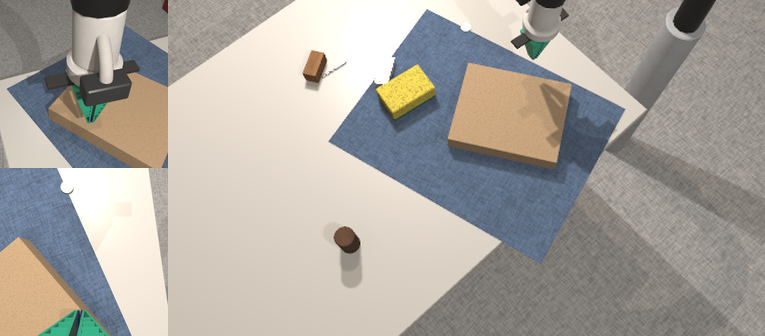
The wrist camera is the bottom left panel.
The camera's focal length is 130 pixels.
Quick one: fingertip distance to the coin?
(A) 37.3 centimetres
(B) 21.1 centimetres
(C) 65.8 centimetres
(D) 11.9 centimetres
B
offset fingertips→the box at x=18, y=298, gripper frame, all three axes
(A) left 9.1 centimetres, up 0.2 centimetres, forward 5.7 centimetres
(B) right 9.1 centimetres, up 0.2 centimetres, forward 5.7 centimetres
A
